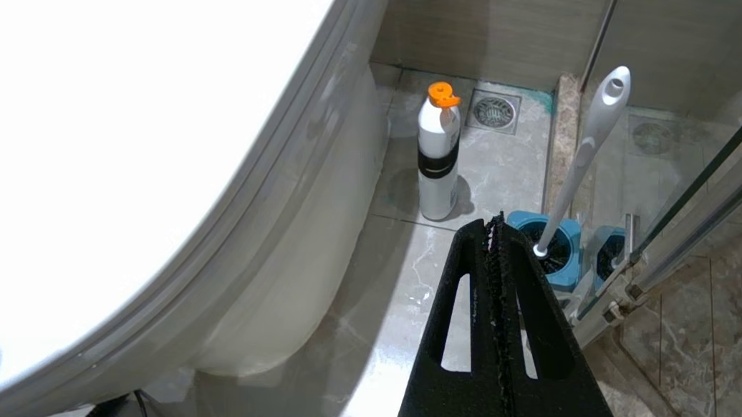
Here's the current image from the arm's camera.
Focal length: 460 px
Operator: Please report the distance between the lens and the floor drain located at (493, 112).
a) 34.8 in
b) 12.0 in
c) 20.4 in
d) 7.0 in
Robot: a
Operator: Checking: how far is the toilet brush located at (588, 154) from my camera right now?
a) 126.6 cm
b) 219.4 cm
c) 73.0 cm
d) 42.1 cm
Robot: d
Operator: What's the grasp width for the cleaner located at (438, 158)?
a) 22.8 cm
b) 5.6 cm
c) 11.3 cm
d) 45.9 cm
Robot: b
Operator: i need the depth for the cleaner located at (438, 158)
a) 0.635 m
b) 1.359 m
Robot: a
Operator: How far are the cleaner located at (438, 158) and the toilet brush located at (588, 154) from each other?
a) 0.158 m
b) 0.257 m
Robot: b
